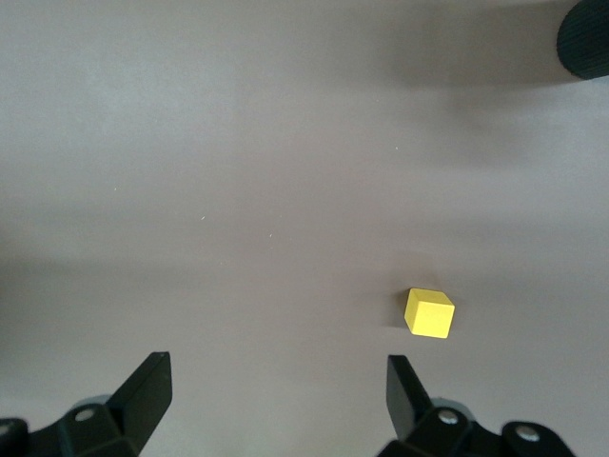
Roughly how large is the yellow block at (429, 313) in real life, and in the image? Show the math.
True span ≈ 6.2 cm
Endpoints: (406, 310), (452, 316)
Span in pixels = √((452 − 406)² + (316 − 310)²) = 46 px
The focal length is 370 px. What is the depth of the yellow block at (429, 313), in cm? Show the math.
Distance = focal length × true span / span in pixels = 370 × 6.2 / 46 = 49.9 cm
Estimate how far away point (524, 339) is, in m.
0.545
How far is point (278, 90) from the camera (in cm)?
47.9
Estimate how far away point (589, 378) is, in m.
0.555
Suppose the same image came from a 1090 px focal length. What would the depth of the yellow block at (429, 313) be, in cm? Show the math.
Distance = focal length × true span / span in pixels = 1090 × 6.2 / 46 = 146.9 cm
